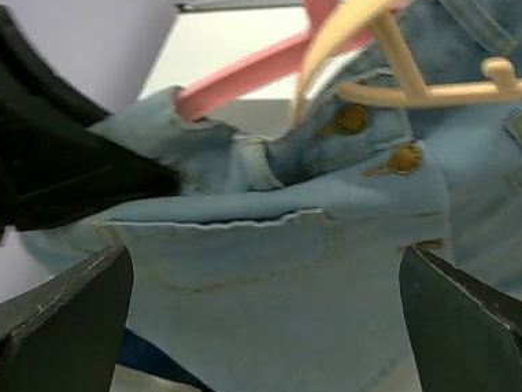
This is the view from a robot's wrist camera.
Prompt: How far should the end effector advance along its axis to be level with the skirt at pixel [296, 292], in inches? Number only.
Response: 2.8

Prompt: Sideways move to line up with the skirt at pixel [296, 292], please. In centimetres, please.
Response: right by 2.1

